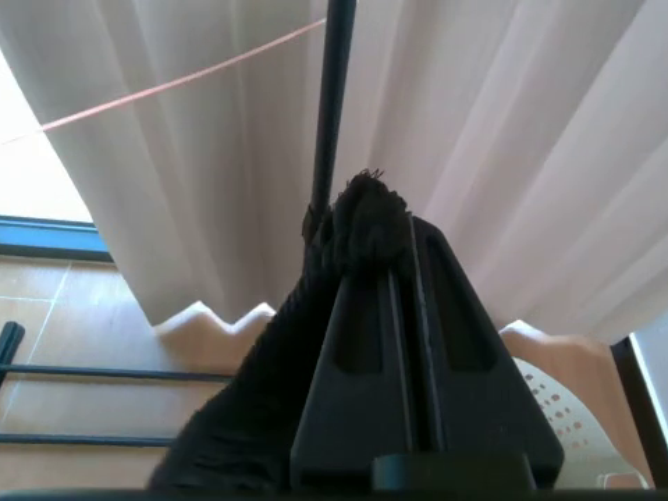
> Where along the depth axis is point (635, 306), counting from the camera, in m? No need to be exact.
1.18
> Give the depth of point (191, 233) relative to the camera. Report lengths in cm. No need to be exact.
96
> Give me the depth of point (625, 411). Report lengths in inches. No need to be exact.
51
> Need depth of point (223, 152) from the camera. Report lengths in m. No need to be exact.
0.80
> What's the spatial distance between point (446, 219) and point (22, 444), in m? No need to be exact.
1.10
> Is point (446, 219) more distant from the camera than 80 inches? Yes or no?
No.
